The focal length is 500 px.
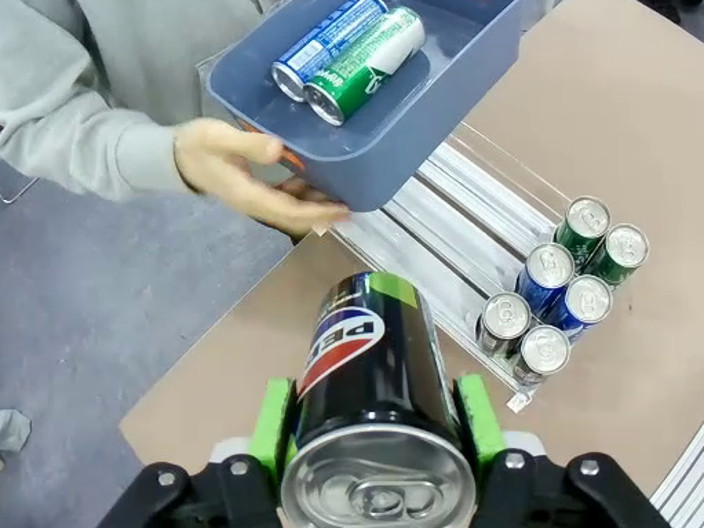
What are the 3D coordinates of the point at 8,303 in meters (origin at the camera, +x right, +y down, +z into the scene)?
(-1.533, 0.189, 1.839)

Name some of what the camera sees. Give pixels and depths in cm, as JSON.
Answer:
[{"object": "green can", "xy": [367, 64], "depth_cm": 45.9}, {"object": "blue can", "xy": [327, 40], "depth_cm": 46.6}]

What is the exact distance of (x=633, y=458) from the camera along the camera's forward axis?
0.53 metres

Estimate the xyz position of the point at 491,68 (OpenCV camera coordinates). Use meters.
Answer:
(0.135, -0.192, 0.447)

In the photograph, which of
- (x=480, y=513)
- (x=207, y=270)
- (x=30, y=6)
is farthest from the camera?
(x=207, y=270)

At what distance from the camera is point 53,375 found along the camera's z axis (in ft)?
5.50

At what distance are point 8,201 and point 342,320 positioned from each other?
2559 millimetres

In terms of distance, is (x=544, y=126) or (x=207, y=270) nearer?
(x=544, y=126)

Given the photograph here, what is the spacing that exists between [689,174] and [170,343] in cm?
160.2

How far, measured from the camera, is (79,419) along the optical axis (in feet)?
5.23

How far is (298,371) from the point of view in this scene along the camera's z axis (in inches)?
25.48

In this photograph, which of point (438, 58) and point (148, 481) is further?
point (438, 58)

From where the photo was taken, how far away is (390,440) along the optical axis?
10.8 cm

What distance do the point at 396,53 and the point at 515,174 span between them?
0.30 m

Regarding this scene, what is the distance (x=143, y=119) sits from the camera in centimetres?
43.9

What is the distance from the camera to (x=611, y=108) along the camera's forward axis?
2.301 feet

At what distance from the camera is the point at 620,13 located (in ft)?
2.53

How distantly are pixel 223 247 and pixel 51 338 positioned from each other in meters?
0.83
